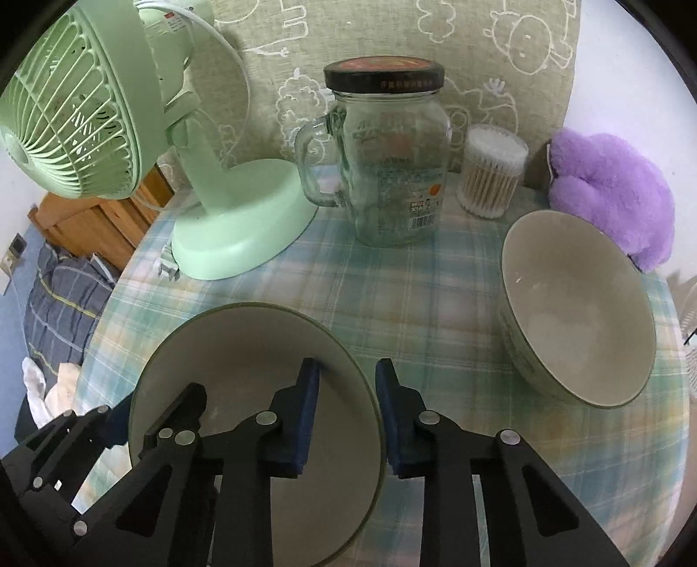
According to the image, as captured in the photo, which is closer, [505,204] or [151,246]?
[505,204]

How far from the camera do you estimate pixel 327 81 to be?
117 mm

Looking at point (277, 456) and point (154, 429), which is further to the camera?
point (154, 429)

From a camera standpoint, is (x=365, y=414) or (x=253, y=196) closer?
(x=365, y=414)

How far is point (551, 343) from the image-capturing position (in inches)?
6.06

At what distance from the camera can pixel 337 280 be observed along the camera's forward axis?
20.2 cm

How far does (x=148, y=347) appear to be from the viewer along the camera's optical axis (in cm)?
19.1

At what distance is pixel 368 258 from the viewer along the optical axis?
210 mm

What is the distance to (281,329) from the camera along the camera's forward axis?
0.122 metres

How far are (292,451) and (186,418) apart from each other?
78 mm

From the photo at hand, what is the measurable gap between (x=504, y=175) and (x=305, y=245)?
0.591 ft

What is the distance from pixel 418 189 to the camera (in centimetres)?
16.0

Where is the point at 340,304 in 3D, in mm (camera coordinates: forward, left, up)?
(192, 4, -4)

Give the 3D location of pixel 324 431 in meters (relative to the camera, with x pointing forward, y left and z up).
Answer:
(0.122, 0.011, -0.066)

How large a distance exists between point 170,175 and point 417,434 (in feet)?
1.561

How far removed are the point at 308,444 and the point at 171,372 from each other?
0.091m

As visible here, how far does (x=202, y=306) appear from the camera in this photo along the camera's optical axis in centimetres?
20.6

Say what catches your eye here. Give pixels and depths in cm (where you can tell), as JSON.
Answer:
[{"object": "lidded glass jar", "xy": [387, 161]}, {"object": "cotton swab tub", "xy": [492, 174], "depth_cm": 17.8}, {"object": "purple plush", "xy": [610, 192]}, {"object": "green desk fan", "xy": [130, 144]}]
